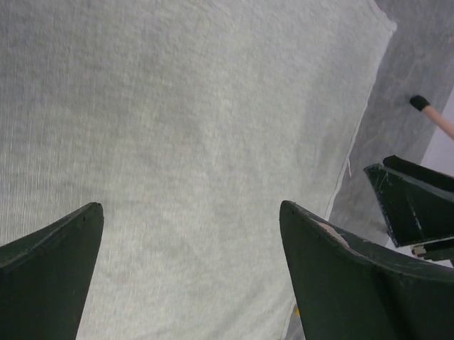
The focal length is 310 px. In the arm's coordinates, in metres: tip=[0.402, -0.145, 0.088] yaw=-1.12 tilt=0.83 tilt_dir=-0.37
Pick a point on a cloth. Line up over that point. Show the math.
Cloth: pixel (170, 110)
Where the gripper would land: (118, 167)
Offset right in the picture: about 0.043 m
Offset up in the picture: about 0.034 m
Picture right, in the arm's axes = (cos(yaw), sin(yaw)) = (cos(-1.12), sin(-1.12)) = (0.436, -0.900)
Picture up, in the arm's axes = (-sin(yaw), cos(yaw)) = (0.900, 0.436)
Move = offset right * picture right + offset up * picture up = 0.043 * (0.436, -0.900) + 0.034 * (0.900, 0.436) = (0.049, -0.024) m
New position = tip + move = (0.402, -0.145) + (0.049, -0.024) = (0.451, -0.169) m
Distance to move = sqrt(0.049^2 + (-0.024)^2) = 0.055 m
Lined up before moving (within 0.02 m)? 0.055 >= 0.02, so no
